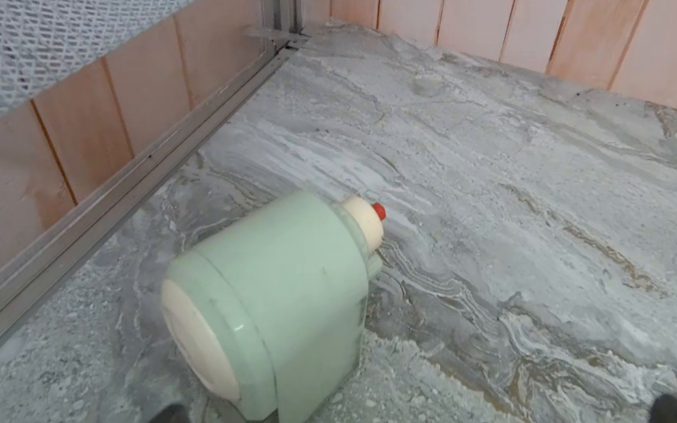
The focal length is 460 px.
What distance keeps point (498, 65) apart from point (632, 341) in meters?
0.287

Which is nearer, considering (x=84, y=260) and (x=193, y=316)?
(x=193, y=316)

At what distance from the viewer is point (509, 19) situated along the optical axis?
427 mm

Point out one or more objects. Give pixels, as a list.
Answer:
- red knob [379, 212]

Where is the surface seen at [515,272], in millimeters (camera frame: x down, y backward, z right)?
(35, -273, 110)

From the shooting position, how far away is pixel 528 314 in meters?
0.255

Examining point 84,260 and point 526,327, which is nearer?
point 526,327

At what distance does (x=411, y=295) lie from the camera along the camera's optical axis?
0.865 ft

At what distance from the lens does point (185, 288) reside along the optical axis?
0.163 meters

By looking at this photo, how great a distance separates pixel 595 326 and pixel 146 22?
0.859ft

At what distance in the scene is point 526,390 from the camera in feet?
0.745

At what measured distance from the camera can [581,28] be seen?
0.403m

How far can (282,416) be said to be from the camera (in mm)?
193

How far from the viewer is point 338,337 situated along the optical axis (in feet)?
0.626

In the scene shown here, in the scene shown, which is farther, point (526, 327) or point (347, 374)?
point (526, 327)

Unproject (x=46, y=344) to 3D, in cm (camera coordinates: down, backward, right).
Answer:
(5.6, -25.0, -13.2)

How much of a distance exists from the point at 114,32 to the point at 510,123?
0.303 m

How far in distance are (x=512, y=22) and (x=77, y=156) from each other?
1.267 feet
